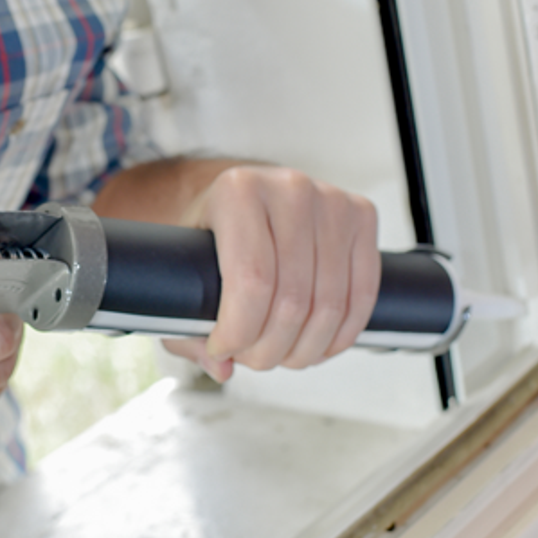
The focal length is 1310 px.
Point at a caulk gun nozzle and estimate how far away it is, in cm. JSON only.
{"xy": [493, 306], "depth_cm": 98.0}
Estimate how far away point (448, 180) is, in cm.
104.6
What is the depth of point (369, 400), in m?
1.186
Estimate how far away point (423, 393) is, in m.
1.137
